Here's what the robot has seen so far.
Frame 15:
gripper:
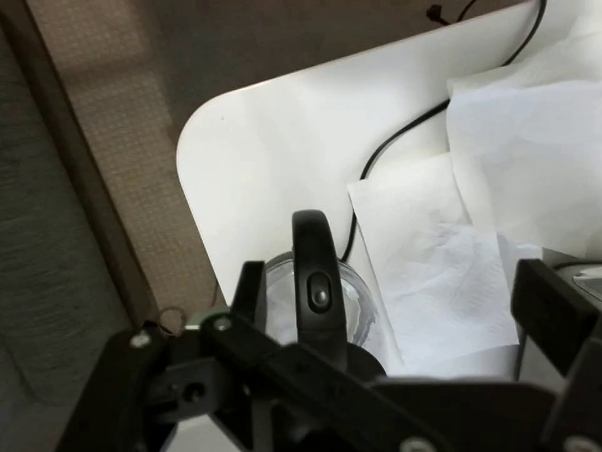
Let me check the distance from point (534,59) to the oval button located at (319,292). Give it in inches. approx. 14.1 inches
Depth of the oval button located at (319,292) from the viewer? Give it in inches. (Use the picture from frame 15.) approx. 14.4 inches
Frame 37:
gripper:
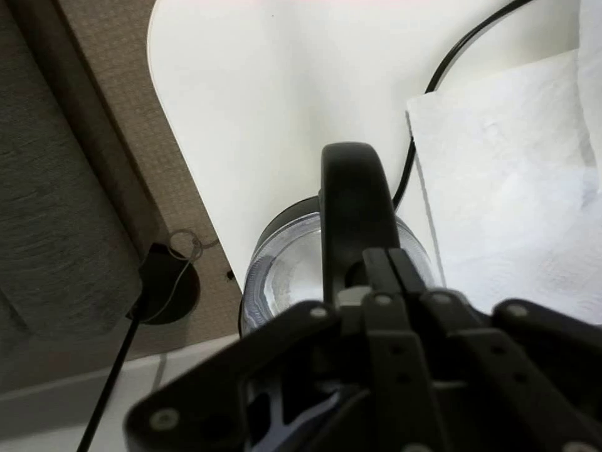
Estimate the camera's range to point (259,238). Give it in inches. approx. 15.5 inches
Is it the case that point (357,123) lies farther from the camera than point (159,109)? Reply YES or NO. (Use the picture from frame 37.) NO
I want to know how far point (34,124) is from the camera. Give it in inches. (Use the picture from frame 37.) approx. 28.4 inches
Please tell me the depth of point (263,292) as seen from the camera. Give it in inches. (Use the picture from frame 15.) approx. 5.6 inches
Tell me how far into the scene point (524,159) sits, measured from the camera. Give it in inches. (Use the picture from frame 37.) approx. 14.5 inches
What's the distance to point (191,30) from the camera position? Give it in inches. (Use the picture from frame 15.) approx. 45.1 inches
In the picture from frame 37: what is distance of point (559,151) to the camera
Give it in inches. approx. 14.3 inches
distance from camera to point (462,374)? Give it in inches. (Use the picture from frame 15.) approx. 24.9 inches
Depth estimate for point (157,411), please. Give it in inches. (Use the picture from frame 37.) approx. 3.4 inches
